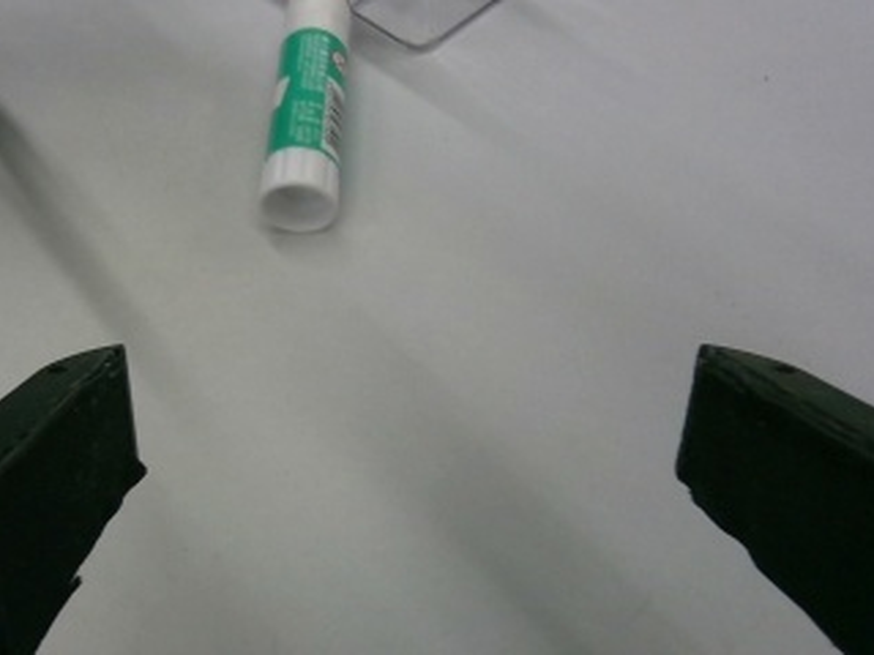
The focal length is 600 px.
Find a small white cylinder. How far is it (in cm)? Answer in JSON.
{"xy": [301, 165], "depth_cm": 18.3}
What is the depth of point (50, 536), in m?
0.07
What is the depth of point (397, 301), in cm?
18.6
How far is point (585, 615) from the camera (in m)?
0.14
